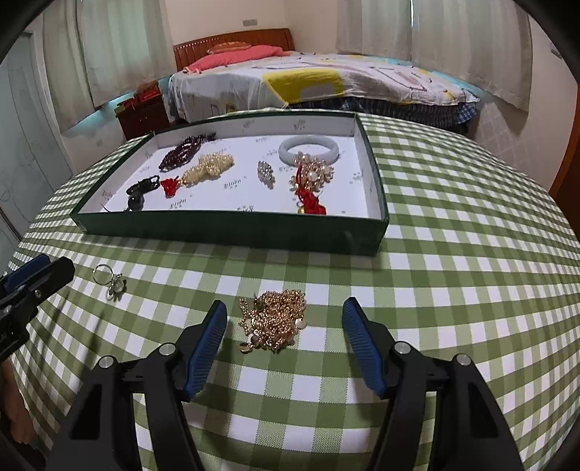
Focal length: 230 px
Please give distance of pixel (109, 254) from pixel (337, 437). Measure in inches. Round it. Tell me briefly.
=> The distance separating pixel (109, 254) and pixel (337, 437) is roughly 9 in.
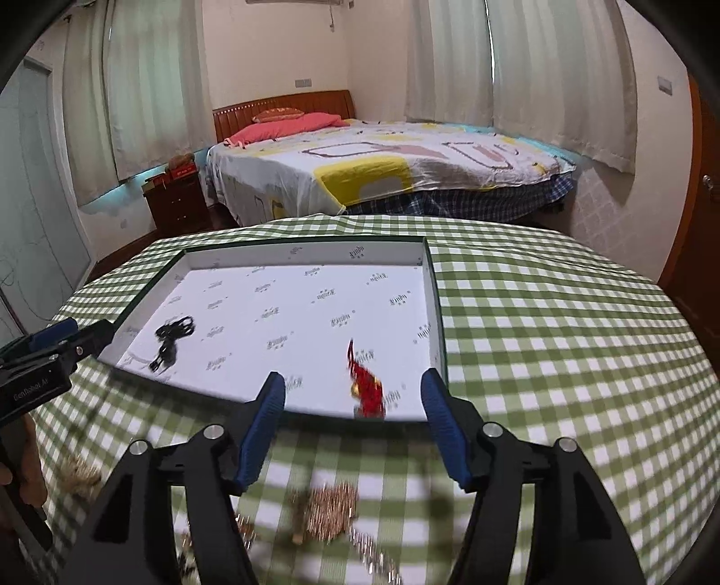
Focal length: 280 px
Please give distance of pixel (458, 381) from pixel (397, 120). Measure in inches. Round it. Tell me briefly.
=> The distance separating pixel (458, 381) and pixel (397, 120) is roughly 95 in.
